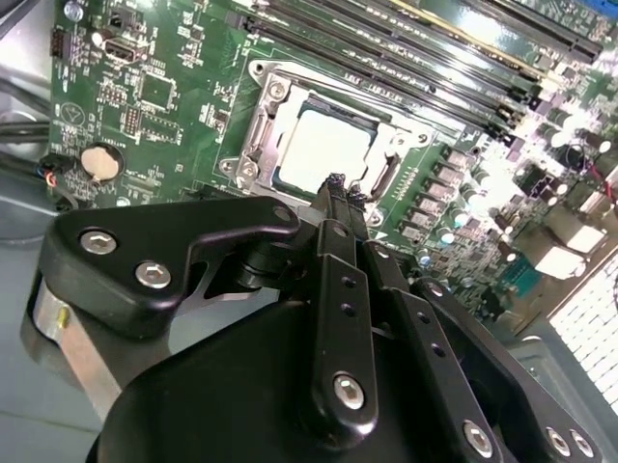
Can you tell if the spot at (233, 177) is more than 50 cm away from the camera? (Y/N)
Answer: N
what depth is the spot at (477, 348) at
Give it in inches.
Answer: Roughly 3.9 in.
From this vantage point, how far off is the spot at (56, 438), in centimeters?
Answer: I'd estimate 13.4 cm.
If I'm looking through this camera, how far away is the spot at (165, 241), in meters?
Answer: The camera is 0.080 m from the spot at (165, 241).
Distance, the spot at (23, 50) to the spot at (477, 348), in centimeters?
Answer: 25.0 cm or so.
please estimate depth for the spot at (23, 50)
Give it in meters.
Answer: 0.198 m or so.
